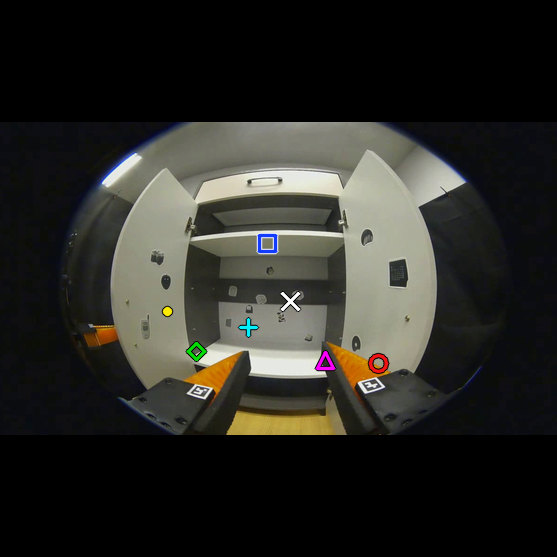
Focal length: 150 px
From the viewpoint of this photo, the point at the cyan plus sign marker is 60.9cm away.
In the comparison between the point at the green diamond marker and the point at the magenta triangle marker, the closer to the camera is the point at the magenta triangle marker.
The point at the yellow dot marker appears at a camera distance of 31.1cm.
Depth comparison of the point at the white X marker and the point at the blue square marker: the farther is the point at the white X marker.
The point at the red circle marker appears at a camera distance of 15.2cm.
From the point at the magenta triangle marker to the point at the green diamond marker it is 49.8cm.
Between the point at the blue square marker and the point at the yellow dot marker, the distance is 36.4cm.
